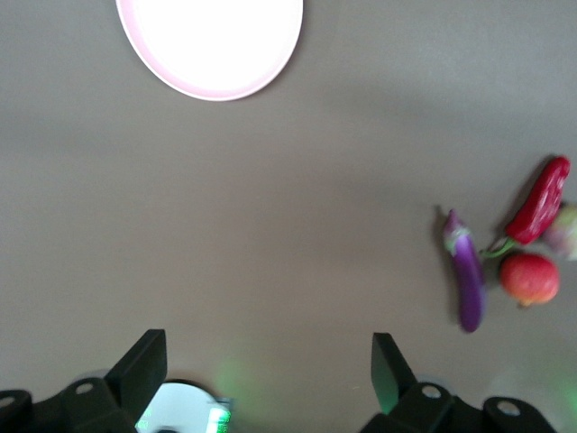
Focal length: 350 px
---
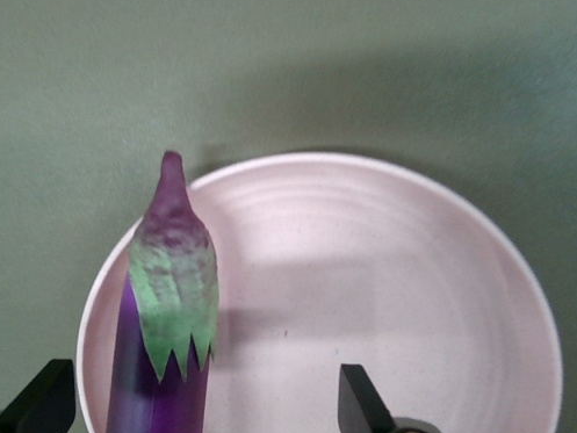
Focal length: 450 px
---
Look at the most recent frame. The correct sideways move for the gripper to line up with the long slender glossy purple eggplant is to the left.
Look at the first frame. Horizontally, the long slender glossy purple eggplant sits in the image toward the right.
